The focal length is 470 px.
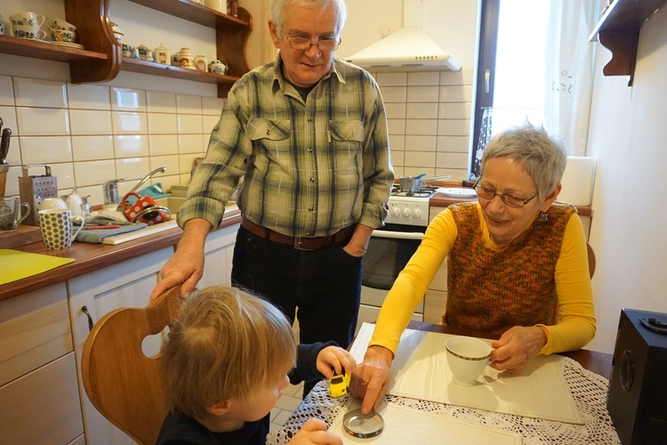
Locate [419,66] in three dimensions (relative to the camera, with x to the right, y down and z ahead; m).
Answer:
(0.49, -0.90, 2.73)

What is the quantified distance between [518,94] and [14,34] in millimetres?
2604

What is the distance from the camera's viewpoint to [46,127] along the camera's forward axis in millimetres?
1816

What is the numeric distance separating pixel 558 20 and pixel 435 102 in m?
0.81

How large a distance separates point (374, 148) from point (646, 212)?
32.3 inches

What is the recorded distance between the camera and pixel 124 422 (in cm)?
82

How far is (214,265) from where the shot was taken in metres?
2.11

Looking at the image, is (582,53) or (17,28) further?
(582,53)

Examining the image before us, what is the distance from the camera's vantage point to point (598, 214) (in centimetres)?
218

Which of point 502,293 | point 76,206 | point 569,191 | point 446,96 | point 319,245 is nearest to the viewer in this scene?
point 502,293

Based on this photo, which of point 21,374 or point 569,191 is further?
point 569,191

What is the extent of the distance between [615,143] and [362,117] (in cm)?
116

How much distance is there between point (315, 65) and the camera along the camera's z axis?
1326 mm

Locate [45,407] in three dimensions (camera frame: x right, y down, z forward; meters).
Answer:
(-0.82, 0.53, 1.36)

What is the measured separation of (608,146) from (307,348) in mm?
1787

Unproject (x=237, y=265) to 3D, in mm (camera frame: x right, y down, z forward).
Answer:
(-304, 136, 1495)

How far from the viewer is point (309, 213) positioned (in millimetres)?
1398

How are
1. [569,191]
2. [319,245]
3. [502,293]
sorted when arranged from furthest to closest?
[569,191] > [319,245] > [502,293]

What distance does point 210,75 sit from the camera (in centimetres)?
242

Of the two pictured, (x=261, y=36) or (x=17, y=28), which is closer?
(x=17, y=28)

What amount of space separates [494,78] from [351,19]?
101cm

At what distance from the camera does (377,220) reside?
59.1 inches

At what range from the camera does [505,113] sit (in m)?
2.99
